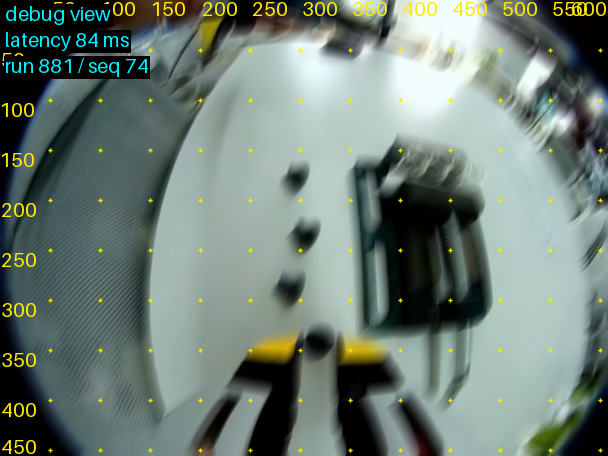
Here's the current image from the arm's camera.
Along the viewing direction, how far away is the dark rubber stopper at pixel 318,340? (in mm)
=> 122 mm
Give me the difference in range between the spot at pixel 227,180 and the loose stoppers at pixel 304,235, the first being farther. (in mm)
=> 30 mm
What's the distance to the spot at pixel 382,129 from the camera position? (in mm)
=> 209 mm
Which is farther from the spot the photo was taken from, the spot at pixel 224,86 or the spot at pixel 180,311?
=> the spot at pixel 224,86
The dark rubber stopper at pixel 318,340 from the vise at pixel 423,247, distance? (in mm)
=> 98 mm
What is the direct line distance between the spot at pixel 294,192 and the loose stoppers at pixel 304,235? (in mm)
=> 49 mm
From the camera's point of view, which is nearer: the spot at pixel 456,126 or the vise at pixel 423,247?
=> the vise at pixel 423,247
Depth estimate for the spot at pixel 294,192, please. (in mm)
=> 172 mm
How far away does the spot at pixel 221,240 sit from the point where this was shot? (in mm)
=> 155 mm
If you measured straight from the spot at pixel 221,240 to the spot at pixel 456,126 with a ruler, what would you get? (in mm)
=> 385 mm
